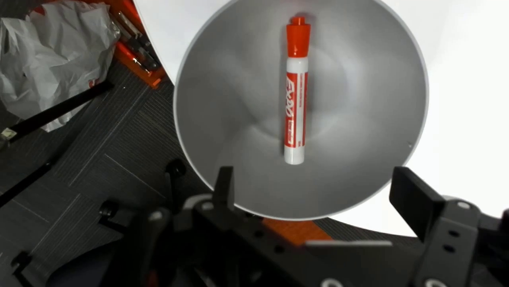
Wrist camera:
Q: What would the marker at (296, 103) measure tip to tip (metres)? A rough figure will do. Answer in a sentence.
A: At full length, the marker at (296, 103) measures close to 0.12 metres.
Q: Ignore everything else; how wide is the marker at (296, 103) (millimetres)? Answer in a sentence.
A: The marker at (296, 103) has a width of 16 millimetres.
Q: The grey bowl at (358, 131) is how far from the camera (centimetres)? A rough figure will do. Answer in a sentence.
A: The grey bowl at (358, 131) sits 25 centimetres from the camera.
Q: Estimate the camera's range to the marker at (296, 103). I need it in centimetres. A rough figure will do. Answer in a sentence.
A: From where the picture was taken, the marker at (296, 103) is about 23 centimetres away.
